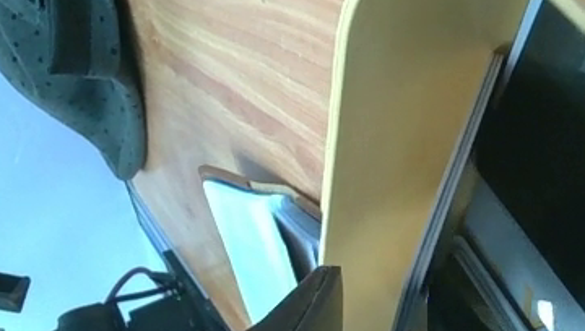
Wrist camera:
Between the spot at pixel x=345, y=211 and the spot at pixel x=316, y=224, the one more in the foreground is the spot at pixel x=345, y=211.
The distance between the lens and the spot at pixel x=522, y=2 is 11 cm.
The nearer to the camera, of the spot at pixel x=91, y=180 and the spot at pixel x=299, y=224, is the spot at pixel x=299, y=224.
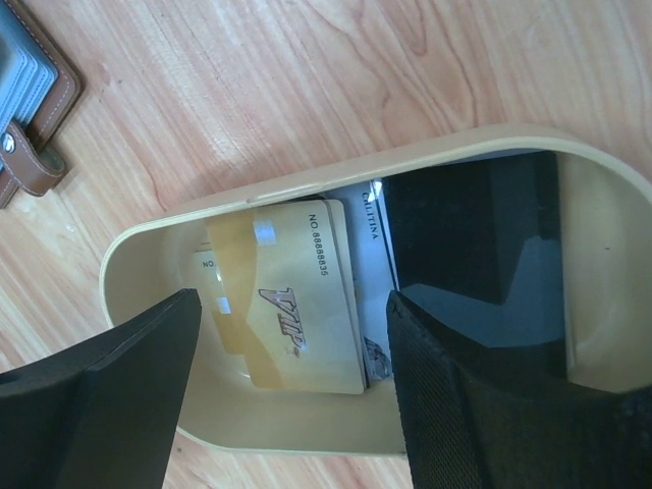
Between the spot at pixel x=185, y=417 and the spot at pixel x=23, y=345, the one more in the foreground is the spot at pixel x=185, y=417.
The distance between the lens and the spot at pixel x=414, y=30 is 14 cm.
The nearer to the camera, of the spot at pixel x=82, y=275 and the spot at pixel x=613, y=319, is the spot at pixel x=613, y=319.
